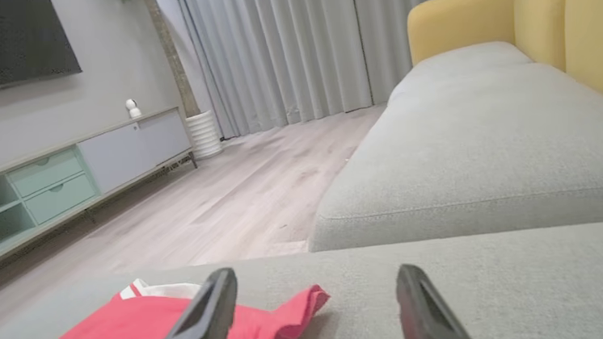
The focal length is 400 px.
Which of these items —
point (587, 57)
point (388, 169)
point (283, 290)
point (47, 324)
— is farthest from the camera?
point (587, 57)

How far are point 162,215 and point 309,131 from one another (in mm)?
1596

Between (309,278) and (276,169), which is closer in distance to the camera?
(309,278)

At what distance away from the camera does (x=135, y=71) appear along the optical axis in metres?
3.418

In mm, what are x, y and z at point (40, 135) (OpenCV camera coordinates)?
(-1612, -207, 2542)

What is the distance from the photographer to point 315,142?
3.010 m

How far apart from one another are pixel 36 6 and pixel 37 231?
146.0 cm

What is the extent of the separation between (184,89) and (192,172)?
81.0cm

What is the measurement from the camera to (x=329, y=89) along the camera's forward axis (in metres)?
3.994

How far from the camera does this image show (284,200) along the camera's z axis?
6.183 ft

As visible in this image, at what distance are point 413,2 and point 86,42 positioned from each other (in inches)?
99.95

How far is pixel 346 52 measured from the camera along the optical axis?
12.575ft

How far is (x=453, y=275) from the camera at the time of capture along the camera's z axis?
0.316 meters

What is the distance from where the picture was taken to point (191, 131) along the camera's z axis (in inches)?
137.49

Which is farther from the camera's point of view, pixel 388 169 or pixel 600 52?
pixel 600 52

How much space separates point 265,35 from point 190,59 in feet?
2.796

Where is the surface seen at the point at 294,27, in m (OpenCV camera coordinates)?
(-0.062, -1.266, 3.925)

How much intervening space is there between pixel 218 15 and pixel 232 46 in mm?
288

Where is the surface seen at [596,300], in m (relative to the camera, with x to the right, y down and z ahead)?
(0.193, 0.084, 0.241)

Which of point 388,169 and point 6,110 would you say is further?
point 6,110

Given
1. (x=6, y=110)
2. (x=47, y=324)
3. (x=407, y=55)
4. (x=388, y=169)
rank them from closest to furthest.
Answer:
(x=47, y=324) → (x=388, y=169) → (x=6, y=110) → (x=407, y=55)

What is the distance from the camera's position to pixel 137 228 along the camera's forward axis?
2.113 m

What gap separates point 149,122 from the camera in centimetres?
293.3
